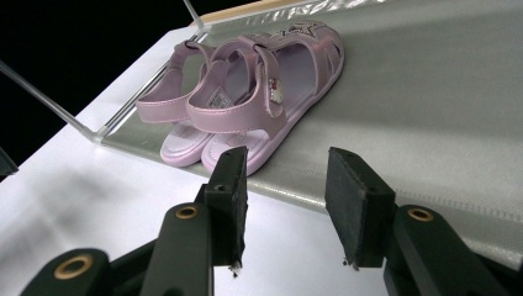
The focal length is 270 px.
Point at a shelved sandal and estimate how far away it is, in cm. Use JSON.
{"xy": [292, 64], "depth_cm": 26.4}
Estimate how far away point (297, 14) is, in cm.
33.6
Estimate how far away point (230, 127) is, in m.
0.16
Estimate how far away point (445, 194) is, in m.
0.14
